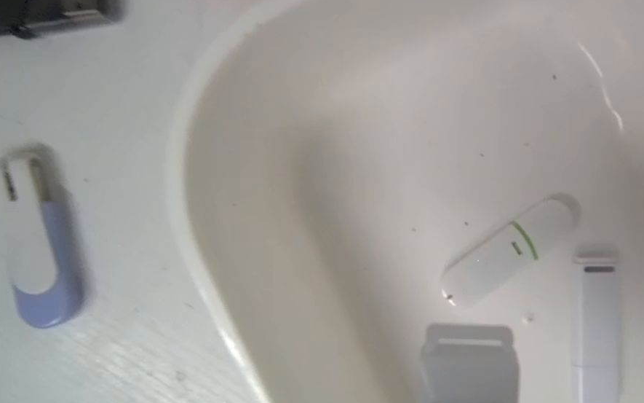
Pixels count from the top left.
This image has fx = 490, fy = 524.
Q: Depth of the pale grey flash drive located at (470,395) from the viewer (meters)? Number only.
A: 0.083
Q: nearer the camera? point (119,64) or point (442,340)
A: point (442,340)
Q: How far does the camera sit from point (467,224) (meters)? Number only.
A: 0.187
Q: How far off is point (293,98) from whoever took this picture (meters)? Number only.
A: 0.199
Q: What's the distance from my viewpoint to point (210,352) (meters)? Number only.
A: 0.206
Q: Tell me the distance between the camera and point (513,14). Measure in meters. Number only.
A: 0.184
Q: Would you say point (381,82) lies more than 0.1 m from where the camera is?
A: Yes.
